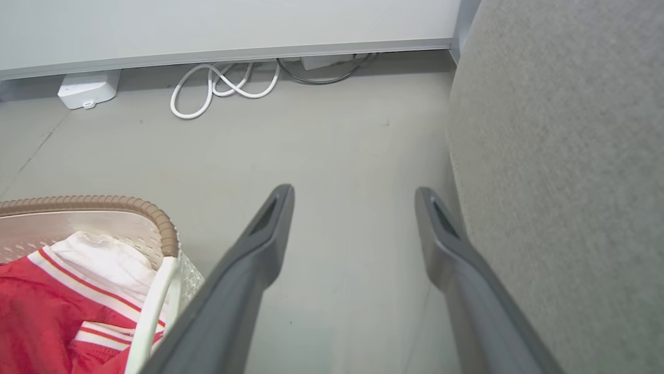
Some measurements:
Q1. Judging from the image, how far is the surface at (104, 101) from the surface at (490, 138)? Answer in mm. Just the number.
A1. 697

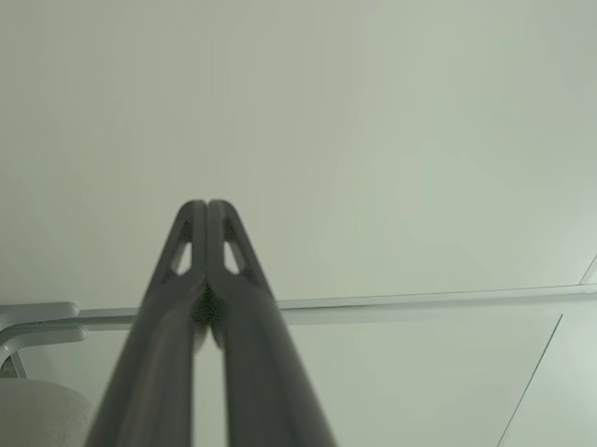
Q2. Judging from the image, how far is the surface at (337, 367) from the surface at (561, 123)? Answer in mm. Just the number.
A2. 664

